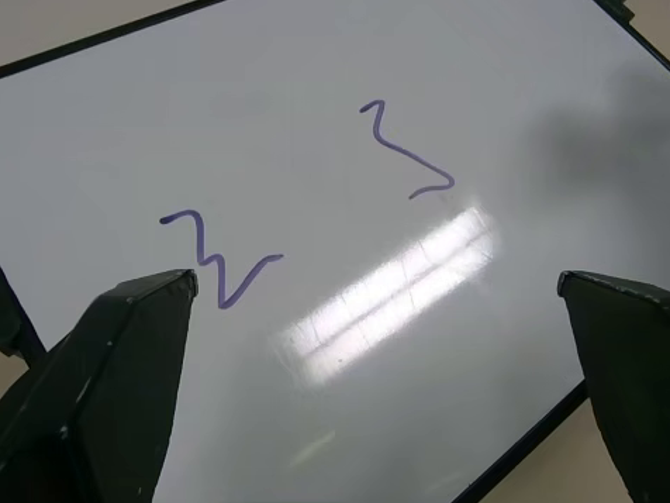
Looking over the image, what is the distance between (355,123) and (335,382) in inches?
4.10

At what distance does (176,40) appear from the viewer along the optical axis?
8.86 inches

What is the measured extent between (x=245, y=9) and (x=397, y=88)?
0.07 m

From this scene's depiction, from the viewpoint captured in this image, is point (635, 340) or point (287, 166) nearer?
point (635, 340)

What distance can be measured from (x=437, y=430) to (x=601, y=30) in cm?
21.9

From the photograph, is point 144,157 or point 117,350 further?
point 144,157

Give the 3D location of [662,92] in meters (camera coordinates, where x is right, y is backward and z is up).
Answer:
(0.155, -0.260, 0.076)

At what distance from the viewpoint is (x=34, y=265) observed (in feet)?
0.57

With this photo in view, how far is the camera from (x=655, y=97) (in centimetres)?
25.7

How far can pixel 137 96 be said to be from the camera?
0.684ft

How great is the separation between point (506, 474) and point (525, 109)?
0.15 meters

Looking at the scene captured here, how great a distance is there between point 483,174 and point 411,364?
0.09 meters

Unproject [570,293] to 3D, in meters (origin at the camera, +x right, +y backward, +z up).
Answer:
(0.045, -0.105, -0.008)

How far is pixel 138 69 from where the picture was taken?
0.21 metres

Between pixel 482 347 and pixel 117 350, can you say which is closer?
pixel 117 350

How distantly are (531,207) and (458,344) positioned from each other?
68mm

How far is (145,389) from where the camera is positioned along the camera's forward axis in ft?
0.26

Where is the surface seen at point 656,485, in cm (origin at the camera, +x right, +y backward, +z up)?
(4.4, -7.6, -3.2)

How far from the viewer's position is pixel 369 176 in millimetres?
212

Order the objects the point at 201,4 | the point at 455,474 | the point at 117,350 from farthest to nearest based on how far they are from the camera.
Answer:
the point at 201,4
the point at 455,474
the point at 117,350

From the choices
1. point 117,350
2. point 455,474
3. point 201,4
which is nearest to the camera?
point 117,350

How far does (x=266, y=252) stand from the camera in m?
0.19

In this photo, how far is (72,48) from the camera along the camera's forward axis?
0.21 meters
